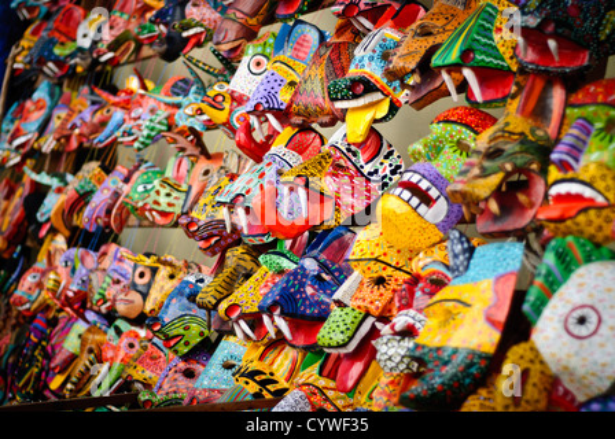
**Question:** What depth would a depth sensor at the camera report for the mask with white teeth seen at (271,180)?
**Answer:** ~161 cm

